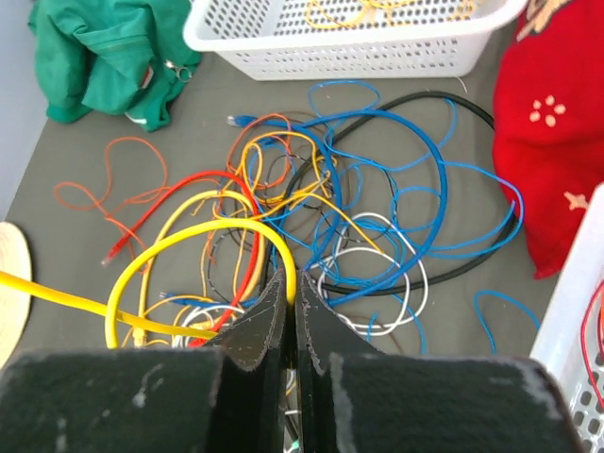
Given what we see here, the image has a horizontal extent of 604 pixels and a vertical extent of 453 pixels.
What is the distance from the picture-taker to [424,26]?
312mm

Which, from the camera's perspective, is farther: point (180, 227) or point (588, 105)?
point (180, 227)

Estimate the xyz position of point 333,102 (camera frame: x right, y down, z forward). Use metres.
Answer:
(0.038, -0.153, 0.444)

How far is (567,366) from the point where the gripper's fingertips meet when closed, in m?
0.187

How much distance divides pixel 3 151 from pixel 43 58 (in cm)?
21.1

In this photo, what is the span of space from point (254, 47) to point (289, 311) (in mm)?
347

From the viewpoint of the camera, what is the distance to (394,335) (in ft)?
1.102

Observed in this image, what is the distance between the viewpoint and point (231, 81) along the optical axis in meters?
0.516

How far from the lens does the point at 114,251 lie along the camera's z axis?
466mm

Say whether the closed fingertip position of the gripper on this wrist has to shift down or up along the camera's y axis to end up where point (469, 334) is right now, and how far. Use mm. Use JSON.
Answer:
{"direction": "down", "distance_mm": 70}

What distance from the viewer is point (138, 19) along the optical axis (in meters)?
0.467

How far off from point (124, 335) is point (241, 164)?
0.246 meters

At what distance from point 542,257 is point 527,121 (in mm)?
114

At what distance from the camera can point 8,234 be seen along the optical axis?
55.1 centimetres

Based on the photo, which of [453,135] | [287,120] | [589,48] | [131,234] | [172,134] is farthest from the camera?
[172,134]

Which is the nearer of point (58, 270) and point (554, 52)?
point (554, 52)

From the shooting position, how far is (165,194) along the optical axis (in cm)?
48.2

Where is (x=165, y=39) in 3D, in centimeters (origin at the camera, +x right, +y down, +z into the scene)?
(-18.6, -26.0, 50.1)

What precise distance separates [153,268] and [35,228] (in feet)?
0.822

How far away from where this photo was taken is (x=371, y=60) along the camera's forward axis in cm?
38.8

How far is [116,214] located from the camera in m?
0.506

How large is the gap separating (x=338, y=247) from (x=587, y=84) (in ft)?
0.799

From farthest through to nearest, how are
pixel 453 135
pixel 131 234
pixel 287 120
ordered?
pixel 131 234, pixel 287 120, pixel 453 135

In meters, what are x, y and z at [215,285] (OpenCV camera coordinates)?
(-0.097, 0.063, 0.416)

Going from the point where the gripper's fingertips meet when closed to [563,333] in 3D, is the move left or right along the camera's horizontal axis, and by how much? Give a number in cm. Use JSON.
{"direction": "right", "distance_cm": 15.4}

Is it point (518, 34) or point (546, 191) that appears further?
point (518, 34)

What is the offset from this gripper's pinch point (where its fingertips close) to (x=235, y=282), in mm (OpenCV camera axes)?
(-69, 38, 258)
